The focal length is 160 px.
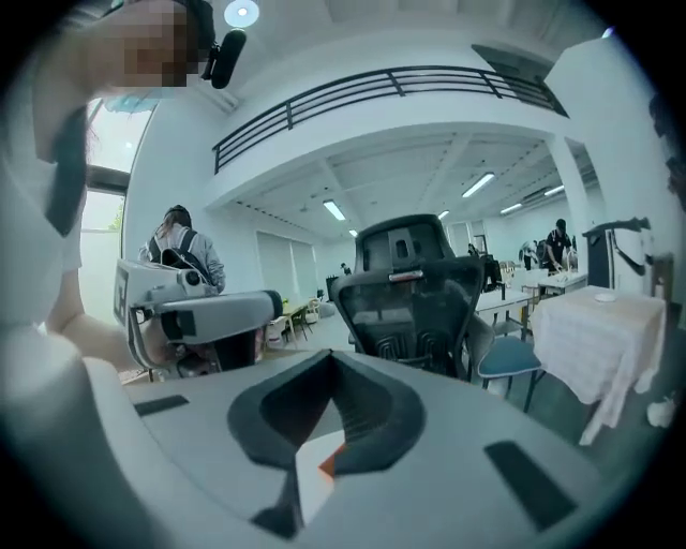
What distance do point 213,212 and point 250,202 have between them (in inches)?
29.72

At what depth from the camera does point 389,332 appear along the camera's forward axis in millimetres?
568

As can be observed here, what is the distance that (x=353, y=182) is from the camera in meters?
2.660

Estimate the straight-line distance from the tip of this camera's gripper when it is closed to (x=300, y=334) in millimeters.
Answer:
4084

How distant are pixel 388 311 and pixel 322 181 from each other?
2686mm

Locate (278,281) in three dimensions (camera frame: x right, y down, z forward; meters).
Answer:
(-1.501, 0.174, 3.927)

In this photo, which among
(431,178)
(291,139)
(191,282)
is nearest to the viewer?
(191,282)

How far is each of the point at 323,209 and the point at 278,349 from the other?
3.213 m

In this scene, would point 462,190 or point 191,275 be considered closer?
point 191,275

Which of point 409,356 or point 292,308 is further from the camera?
point 292,308

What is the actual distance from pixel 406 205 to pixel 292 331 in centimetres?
419.9

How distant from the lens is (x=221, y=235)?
2384mm

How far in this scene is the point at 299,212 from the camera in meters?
3.645

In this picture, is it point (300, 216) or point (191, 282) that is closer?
point (191, 282)

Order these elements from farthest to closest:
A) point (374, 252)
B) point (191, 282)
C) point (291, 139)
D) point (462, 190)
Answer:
point (462, 190) > point (291, 139) > point (374, 252) > point (191, 282)

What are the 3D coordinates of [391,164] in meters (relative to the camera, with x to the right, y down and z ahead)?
(0.856, -1.748, 2.212)

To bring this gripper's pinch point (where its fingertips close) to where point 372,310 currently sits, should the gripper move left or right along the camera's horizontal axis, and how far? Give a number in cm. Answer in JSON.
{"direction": "right", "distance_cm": 12.7}

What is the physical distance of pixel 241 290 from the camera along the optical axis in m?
2.758

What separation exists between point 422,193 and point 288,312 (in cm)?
388.9

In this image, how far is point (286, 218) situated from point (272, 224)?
38.3cm

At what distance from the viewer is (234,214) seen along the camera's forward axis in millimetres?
2652

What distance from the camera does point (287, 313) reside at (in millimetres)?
2848

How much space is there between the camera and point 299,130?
4.890ft

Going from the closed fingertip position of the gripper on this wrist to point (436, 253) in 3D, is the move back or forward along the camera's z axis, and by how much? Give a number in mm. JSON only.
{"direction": "forward", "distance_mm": 336}

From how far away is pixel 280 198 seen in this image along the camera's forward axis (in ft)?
9.492

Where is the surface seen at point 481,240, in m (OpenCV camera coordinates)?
(4.658, -1.096, 4.167)

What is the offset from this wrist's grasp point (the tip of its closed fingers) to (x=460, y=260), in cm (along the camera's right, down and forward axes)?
(35.2, -9.4, 28.5)
